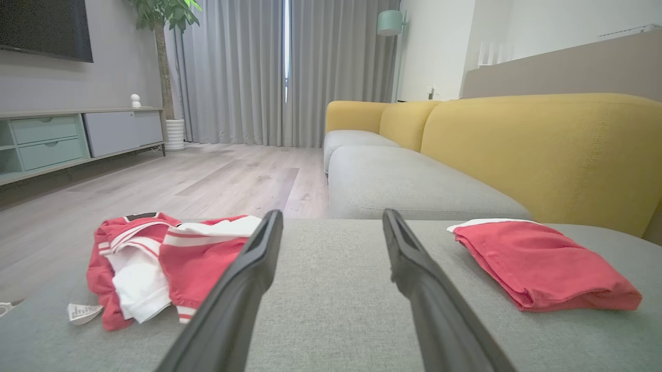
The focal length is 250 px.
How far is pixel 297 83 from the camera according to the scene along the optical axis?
11.535 ft

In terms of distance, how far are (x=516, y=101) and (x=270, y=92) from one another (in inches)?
127.01

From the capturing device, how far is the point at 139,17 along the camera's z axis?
257.8 cm

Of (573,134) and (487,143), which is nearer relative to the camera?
(573,134)

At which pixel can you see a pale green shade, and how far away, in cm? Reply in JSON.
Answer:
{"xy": [390, 22], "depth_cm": 281.7}

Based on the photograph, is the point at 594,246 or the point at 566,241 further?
the point at 594,246

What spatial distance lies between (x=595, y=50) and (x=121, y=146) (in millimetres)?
2961

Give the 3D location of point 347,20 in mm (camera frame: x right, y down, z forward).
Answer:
(215, -2347, 3308)

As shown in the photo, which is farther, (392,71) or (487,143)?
(392,71)

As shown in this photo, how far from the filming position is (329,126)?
291.6 centimetres

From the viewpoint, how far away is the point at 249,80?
136.62 inches

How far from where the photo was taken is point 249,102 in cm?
356.1

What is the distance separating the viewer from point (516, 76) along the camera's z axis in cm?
127.8

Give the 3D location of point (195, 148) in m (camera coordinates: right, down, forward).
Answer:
(-1.766, -0.642, 3.273)

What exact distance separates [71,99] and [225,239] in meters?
2.669

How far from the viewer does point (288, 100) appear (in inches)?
140.84

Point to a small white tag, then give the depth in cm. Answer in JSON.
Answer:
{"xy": [83, 311], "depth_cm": 23.7}

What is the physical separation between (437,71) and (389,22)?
1.137 m

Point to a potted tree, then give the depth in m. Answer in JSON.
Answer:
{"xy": [163, 62], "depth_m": 2.742}

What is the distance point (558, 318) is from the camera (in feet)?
0.845
